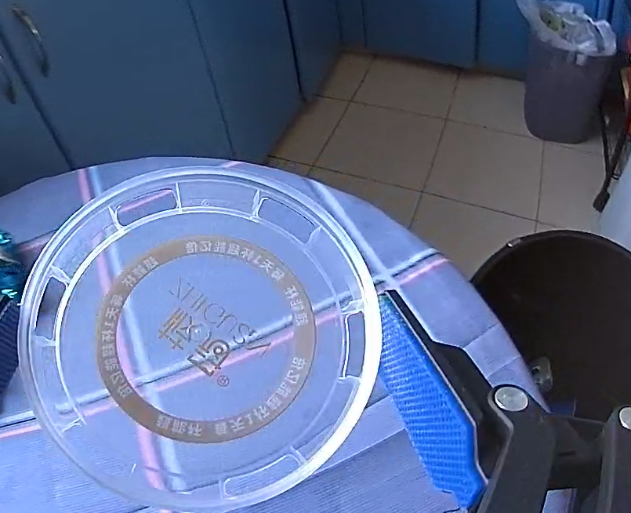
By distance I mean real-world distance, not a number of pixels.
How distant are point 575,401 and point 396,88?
3.805 feet

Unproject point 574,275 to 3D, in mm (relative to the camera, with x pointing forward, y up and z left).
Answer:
(424, -28, -256)

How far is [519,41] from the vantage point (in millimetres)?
1270

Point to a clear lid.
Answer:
(200,332)

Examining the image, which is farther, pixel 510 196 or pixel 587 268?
pixel 510 196

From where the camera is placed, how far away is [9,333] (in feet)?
0.322

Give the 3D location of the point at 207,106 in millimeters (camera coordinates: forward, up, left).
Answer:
(926, 303, 214)

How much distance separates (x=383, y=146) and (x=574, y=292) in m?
0.905

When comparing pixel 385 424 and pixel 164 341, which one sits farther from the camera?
pixel 385 424

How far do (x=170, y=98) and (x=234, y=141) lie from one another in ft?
0.878

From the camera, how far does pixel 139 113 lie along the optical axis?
0.744 metres

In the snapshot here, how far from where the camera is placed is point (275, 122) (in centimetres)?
122.7

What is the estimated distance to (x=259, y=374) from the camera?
0.389 ft

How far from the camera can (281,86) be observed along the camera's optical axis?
1206 mm

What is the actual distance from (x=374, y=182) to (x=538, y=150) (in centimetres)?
48.4

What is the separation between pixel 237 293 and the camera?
12.5 cm

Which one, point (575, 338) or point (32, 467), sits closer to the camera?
point (32, 467)

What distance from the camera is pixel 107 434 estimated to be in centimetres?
10.5
